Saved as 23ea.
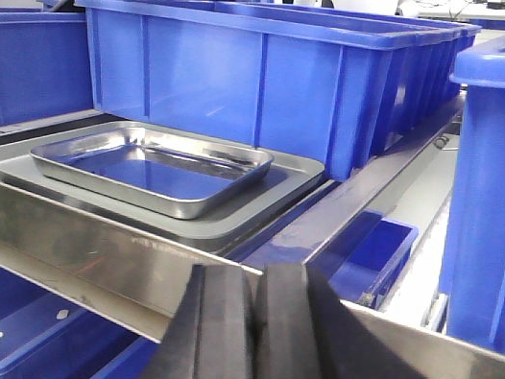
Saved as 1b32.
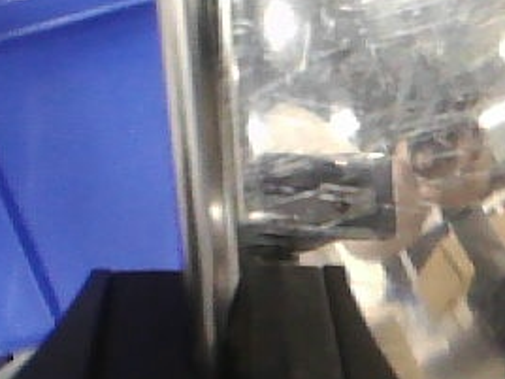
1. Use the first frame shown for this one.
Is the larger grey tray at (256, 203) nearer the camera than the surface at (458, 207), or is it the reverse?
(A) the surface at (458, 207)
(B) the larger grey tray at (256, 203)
(A)
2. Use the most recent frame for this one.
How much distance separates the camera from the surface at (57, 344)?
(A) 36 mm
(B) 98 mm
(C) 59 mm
(B)
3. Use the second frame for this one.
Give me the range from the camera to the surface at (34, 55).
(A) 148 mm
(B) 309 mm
(B)
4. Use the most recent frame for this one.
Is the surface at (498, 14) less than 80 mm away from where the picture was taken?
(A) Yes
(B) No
(B)
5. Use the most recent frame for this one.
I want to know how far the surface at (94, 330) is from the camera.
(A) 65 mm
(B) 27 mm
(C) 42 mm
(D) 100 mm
(D)
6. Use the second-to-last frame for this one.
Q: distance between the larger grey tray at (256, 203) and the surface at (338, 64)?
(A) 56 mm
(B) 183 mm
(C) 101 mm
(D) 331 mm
(B)
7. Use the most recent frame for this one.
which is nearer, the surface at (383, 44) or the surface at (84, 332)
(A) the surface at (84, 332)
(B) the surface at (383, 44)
(A)
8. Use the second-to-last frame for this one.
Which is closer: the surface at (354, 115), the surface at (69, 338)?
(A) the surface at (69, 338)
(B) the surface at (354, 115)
(B)
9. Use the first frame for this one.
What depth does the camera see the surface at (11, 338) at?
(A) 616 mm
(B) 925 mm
(B)
